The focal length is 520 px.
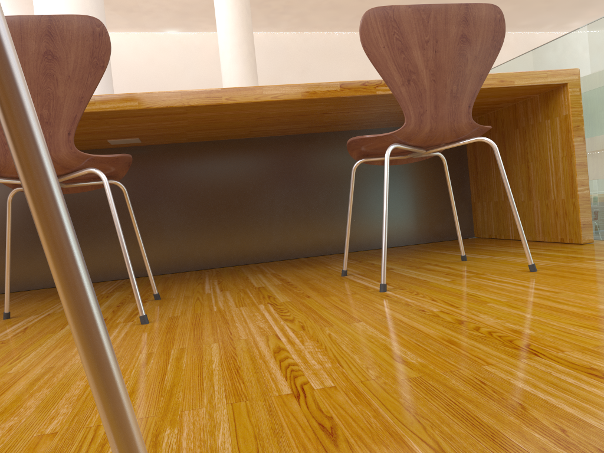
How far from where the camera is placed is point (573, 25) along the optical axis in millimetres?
8489

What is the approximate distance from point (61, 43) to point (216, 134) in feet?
3.36

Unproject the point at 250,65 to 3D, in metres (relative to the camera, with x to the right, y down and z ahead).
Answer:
(-0.60, -1.90, 6.16)

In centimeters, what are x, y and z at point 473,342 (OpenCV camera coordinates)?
(25, 17, 76)

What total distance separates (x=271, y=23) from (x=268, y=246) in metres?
6.04

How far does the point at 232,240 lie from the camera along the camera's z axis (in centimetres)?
231

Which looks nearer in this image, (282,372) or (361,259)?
(282,372)

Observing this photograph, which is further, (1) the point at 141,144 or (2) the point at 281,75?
(2) the point at 281,75

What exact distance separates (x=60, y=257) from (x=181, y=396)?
52 cm

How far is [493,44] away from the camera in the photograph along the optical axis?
1.33 meters

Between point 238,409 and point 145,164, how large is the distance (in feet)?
5.94

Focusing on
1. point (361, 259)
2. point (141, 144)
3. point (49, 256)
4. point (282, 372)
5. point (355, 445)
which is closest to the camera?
point (49, 256)

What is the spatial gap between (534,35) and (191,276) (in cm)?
863

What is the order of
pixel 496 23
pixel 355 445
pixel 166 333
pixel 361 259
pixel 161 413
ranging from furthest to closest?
pixel 361 259
pixel 496 23
pixel 166 333
pixel 161 413
pixel 355 445

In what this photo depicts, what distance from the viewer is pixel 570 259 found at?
1488 mm

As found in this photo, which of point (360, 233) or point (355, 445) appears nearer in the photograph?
point (355, 445)

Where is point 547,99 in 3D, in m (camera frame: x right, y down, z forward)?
(0.90, -0.46, 1.91)

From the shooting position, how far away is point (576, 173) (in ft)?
5.92

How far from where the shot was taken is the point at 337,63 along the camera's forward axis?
8.10 meters

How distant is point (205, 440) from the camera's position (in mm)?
520

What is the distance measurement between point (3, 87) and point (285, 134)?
2.17 m

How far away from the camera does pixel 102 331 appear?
0.20 metres

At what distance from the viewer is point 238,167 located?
7.57 feet
